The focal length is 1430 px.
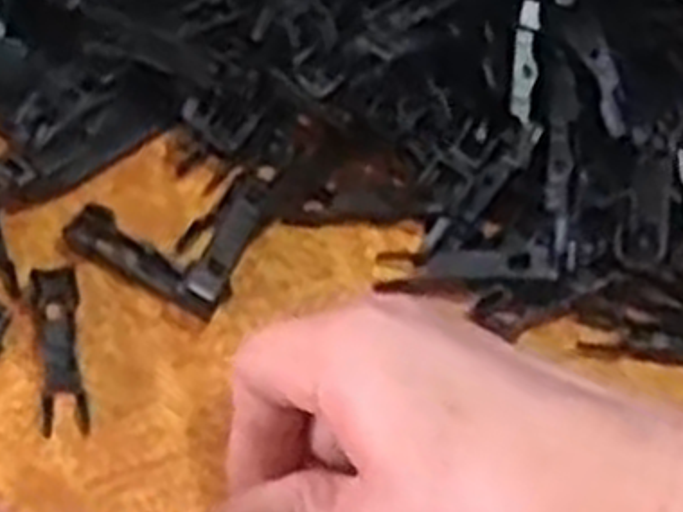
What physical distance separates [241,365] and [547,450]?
0.093 metres

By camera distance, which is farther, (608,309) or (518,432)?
(608,309)

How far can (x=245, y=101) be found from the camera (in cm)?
45.8

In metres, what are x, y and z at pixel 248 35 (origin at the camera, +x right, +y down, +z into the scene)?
(-0.030, -0.072, 0.458)

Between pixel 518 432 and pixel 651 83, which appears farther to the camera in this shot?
pixel 651 83

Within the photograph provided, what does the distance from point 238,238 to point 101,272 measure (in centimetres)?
4.4

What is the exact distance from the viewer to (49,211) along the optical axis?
1.466ft

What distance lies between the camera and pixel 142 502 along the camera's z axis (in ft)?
1.296

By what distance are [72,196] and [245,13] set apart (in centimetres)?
8.3

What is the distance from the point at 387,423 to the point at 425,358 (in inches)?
0.69

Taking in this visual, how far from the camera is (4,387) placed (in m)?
0.411

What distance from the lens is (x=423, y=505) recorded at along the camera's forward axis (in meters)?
0.328

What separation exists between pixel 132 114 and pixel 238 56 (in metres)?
0.041

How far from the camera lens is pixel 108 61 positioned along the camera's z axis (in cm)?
44.6

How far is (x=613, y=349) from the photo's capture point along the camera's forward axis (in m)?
0.434

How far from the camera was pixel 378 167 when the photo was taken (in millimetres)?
466

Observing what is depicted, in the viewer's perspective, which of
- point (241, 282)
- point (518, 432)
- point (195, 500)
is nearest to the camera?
point (518, 432)

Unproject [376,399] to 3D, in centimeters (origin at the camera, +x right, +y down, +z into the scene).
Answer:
(0.8, 3.4, 33.9)

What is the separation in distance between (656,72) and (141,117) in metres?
0.165

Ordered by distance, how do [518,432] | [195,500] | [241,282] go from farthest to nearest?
[241,282], [195,500], [518,432]

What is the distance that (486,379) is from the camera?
0.334m

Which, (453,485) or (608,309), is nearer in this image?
(453,485)

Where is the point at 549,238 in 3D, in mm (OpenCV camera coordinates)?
(62, -6, 435)
